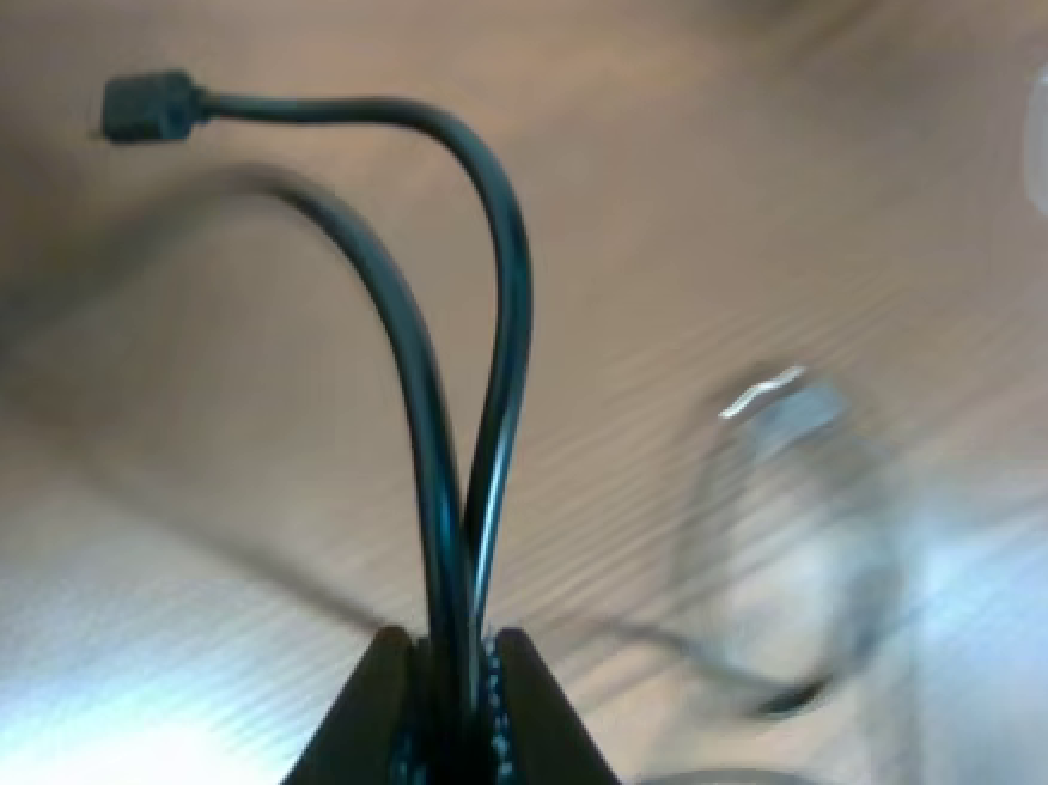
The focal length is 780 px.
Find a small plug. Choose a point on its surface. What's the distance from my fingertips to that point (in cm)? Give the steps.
Where the fingertips would meet: pixel (447, 673), depth ≈ 9.5 cm
Small plug: pixel (154, 111), depth ≈ 20.1 cm
Forward = object depth - fingertip depth = 20.1 - 9.5 = 10.6 cm
Right of the fingertips ≈ -7.7 cm
Down from the fingertips ≈ -10.8 cm
Straight-line distance = √(forward² + right² + down²) = √(10.6² + (-7.7)² + (-10.8)²) = 17.0 cm
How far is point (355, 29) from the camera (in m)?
0.24
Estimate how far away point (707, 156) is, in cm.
31.4
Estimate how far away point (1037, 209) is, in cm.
46.3
